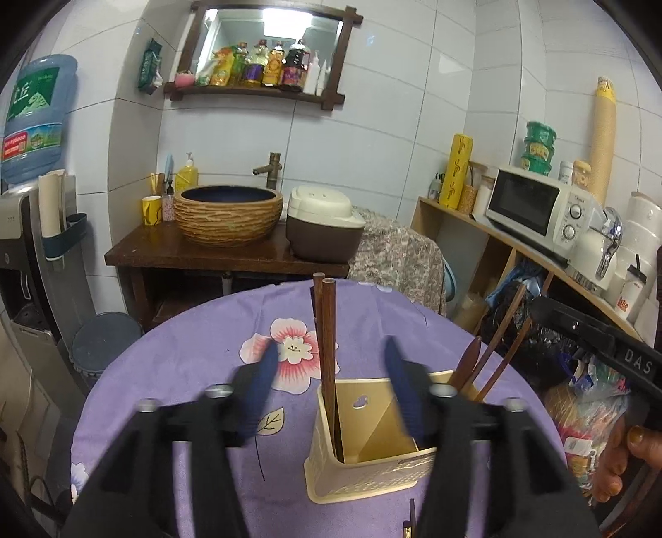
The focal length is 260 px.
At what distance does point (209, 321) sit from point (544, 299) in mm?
464

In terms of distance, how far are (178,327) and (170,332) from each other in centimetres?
1.8

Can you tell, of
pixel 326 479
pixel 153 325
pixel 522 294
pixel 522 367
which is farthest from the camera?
pixel 153 325

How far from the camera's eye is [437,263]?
86.1 cm

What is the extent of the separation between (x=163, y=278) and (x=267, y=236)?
452 mm

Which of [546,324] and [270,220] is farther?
[270,220]

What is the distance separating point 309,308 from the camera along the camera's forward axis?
1.647ft

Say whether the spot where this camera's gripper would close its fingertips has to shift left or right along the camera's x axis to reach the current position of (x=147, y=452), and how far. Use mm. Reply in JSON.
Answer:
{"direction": "left", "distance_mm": 49}

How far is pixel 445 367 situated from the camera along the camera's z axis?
41.3 centimetres

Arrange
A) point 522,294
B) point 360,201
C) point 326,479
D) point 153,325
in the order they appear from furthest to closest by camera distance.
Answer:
1. point 360,201
2. point 153,325
3. point 522,294
4. point 326,479

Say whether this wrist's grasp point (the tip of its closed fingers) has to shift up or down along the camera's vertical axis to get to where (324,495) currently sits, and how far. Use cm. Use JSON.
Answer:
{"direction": "down", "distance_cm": 18.0}

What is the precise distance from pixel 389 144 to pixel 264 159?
57.8 cm

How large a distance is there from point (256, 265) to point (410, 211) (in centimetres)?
89.5

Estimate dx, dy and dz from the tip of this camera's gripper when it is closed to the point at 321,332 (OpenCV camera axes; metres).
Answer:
(-0.006, -0.002, 0.018)

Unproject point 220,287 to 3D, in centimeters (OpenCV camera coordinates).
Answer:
(-46.0, 4.0, 98.4)

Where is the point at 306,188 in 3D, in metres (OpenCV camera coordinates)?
(-0.078, -0.276, 0.756)

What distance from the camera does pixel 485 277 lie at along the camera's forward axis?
3.324 feet

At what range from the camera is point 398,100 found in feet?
3.118

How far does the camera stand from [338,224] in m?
0.665

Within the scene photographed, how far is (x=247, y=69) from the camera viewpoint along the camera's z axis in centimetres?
69.4

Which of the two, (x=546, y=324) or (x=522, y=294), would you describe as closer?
(x=546, y=324)

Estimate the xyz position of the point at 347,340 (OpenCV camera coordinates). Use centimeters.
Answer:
(2.8, 11.2, 44.2)

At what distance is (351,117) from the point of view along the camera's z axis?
958 millimetres

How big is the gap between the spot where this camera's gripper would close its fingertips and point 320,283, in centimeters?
3.4

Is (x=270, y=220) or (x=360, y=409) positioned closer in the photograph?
(x=360, y=409)

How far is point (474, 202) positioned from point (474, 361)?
1.033 m

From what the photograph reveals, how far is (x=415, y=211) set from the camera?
1257mm
